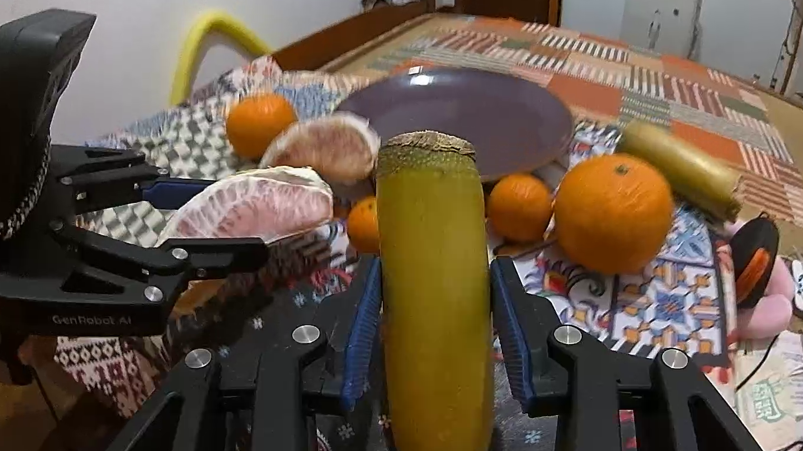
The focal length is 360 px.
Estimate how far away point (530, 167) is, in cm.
21.8
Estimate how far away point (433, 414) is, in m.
0.095
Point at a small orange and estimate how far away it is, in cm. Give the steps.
Position in the image: (519, 200)
Opposite edges: (516, 242), (522, 174)
Size in pixels = √((522 − 516)² + (242 − 174)²) = 68 px
Real size ≈ 3.7 cm
Distance = focal length × real size ÷ size in pixels = 360 × 3.7 ÷ 68 = 19.6 cm
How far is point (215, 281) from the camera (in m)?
0.149
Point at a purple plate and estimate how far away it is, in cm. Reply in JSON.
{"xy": [516, 124], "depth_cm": 28.7}
